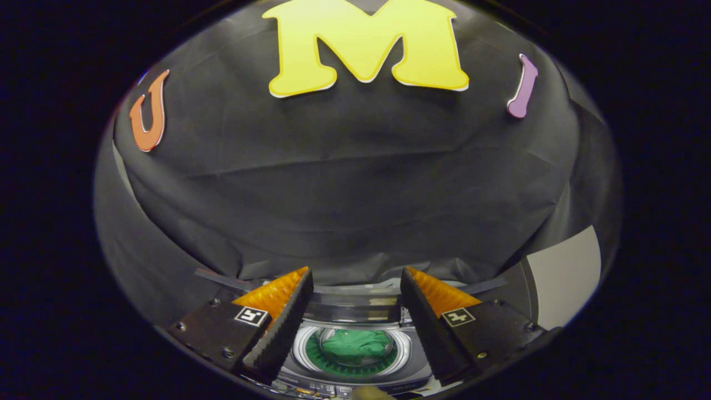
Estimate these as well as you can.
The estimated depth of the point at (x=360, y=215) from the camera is 0.553 metres.
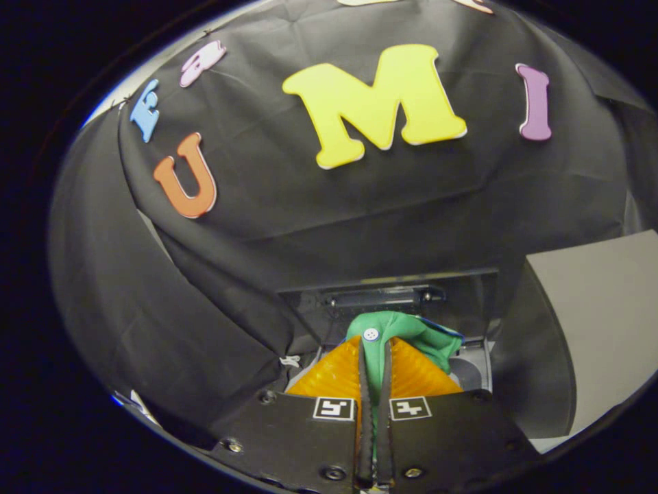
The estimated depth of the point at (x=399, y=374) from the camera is 0.086 metres.
